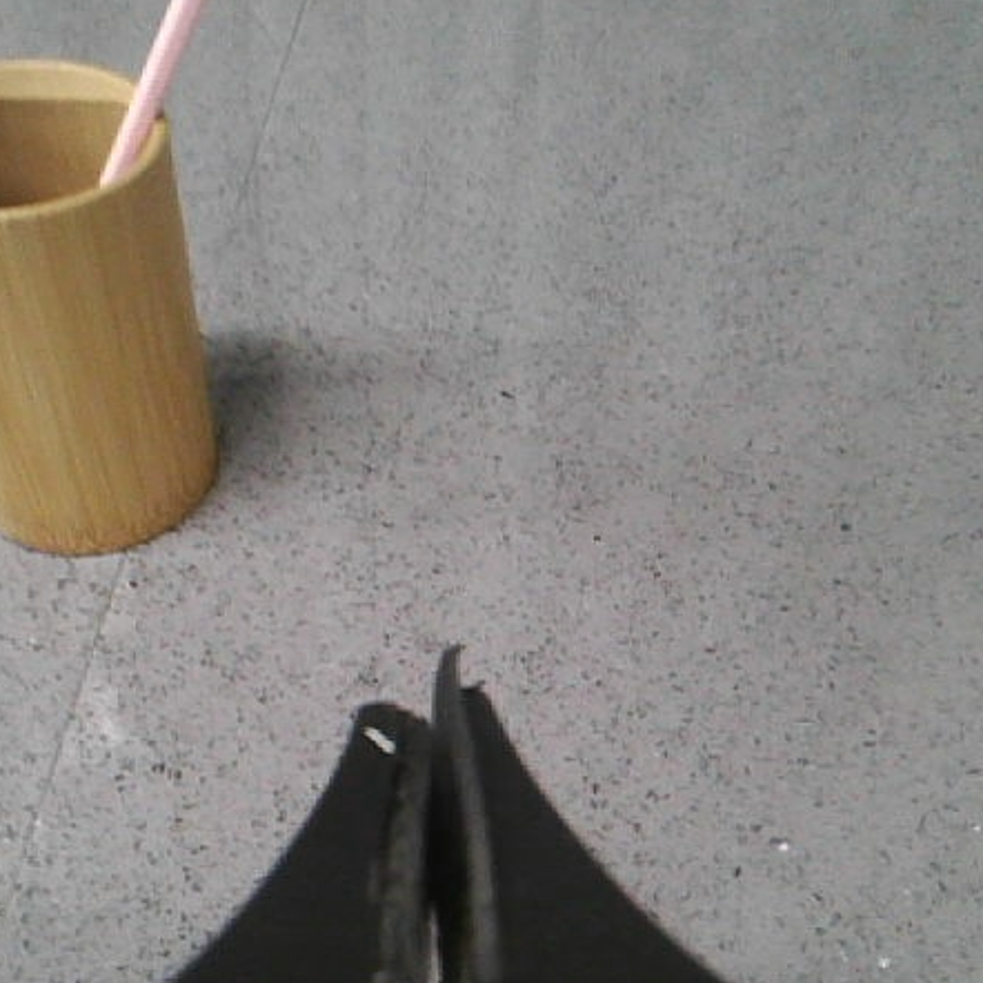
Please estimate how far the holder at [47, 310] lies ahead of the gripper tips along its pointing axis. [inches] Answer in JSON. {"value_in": 7.4}
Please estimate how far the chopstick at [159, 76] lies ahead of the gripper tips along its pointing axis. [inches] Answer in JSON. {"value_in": 8.3}
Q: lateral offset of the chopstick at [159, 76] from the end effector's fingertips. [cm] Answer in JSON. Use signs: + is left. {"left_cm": 7.0}
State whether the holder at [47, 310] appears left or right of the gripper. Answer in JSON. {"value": "left"}
